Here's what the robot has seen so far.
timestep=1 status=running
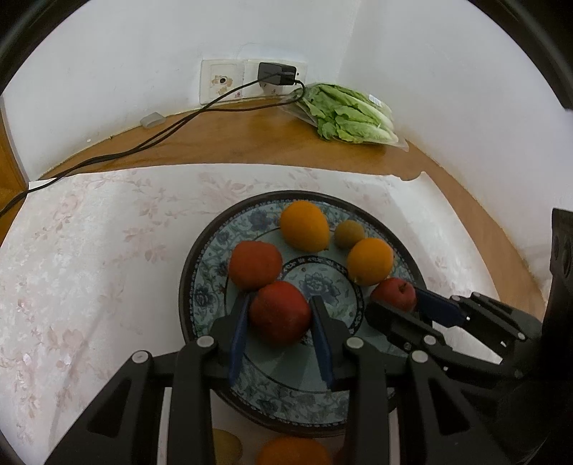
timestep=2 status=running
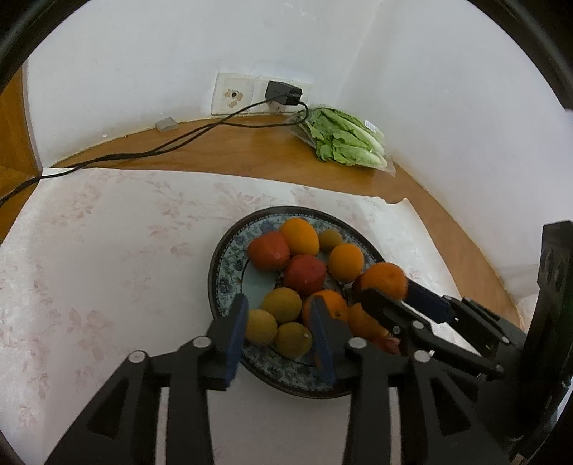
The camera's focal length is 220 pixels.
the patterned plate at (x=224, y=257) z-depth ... 6 inches.
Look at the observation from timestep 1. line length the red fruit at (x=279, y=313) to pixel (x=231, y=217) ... 3 inches.
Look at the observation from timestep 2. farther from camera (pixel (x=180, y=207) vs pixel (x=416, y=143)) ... Pixel (x=416, y=143).
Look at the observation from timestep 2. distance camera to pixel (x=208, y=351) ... 3 inches.
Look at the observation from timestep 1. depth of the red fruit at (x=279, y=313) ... 4 inches.
